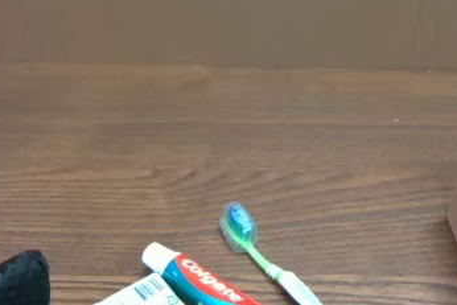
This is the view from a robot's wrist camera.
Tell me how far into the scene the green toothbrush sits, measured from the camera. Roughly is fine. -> It's roughly 13 inches from the lens.
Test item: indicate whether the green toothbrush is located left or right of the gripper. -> Left, judging by the image.
